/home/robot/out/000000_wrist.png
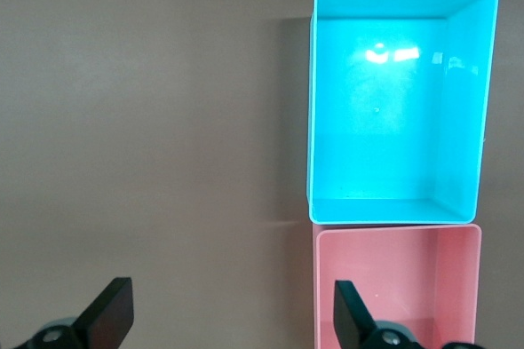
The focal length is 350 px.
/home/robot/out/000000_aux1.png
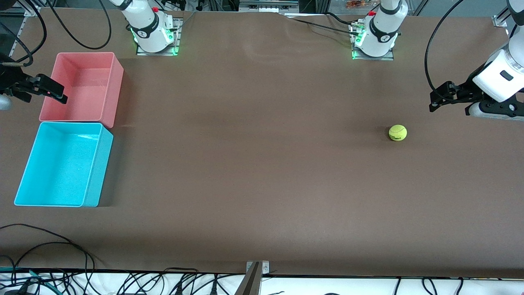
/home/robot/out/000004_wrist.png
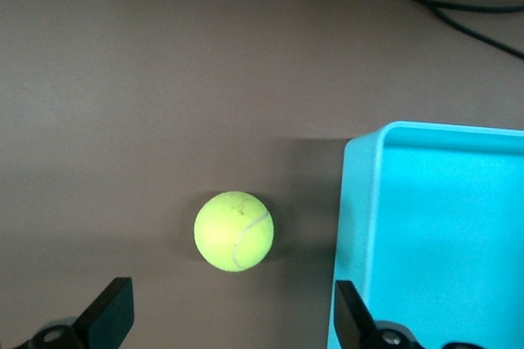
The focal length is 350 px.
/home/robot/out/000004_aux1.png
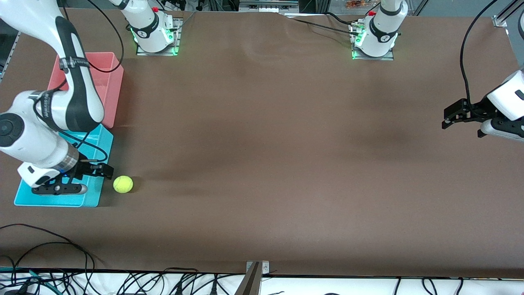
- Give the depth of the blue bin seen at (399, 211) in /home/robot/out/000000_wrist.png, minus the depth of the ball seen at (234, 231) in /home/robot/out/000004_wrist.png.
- 26.9 cm.
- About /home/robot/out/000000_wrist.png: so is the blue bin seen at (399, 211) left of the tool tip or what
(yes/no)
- No.
